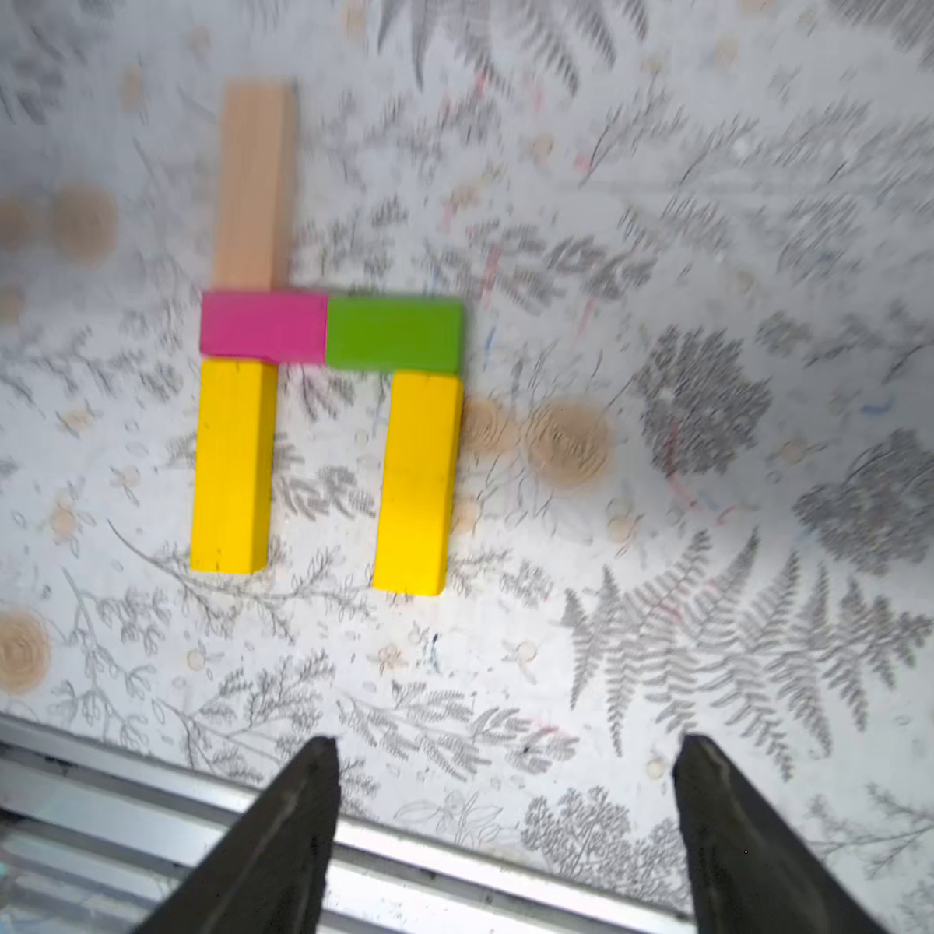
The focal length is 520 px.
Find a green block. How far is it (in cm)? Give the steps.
Location: (387, 335)
Opposite edges: (326, 330), (463, 336)
Size in pixels = √((463 - 326)² + (336 - 330)²) = 137 px
True size ≈ 6.2 cm
Depth = focal length · true size / size in pixels = 520 · 6.2 / 137 = 23.5 cm
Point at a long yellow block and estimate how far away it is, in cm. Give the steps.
Location: (424, 397)
Opposite edges: (383, 480), (452, 487)
Size in pixels = √((452 - 383)² + (487 - 480)²) = 69 px
True size ≈ 3.1 cm
Depth = focal length · true size / size in pixels = 520 · 3.1 / 69 = 23.4 cm
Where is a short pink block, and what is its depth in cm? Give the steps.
Location: (253, 325)
Opposite edges: (200, 324), (326, 328)
Size in pixels = √((326 - 200)² + (328 - 324)²) = 126 px
True size ≈ 6.0 cm
Depth = focal length · true size / size in pixels = 520 · 6.0 / 126 = 24.8 cm
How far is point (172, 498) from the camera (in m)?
0.26
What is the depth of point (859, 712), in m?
0.23
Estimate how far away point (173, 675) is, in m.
0.26
